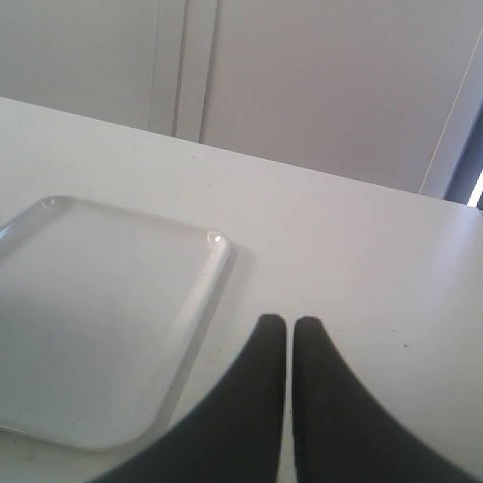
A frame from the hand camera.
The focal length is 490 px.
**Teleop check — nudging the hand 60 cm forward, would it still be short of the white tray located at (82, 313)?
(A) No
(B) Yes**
A

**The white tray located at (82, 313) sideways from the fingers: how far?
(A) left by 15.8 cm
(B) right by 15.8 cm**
A

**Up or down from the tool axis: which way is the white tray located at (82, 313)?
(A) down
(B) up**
A

